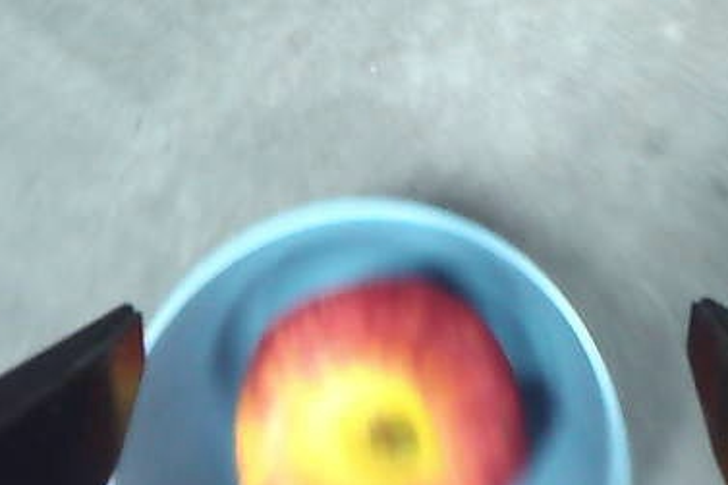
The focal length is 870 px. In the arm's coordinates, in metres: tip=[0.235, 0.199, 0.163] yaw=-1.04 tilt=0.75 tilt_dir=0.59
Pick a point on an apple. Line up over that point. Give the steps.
Apple: pixel (377, 441)
Spot straight below the gripper: (436, 380)
Offset right in the image ≈ -0.013 m
Offset up in the image ≈ -0.012 m
Image right, in the arm's axes = (cos(yaw), sin(yaw)) = (cos(-1.04), sin(-1.04)) = (0.506, -0.862)
Image up, in the arm's axes = (-sin(yaw), cos(yaw)) = (0.862, 0.506)
Move = offset right * image right + offset up * image up = -0.013 * (0.506, -0.862) + (-0.012) * (0.862, 0.506) = (-0.017, 0.005) m
Goal = tip + move = (0.235, 0.199) + (-0.017, 0.005) = (0.218, 0.204) m
Distance to move = sqrt((-0.017)^2 + 0.005^2) = 0.018 m
Lined up before moving (within 0.02 m)? 0.018 < 0.02, so yes
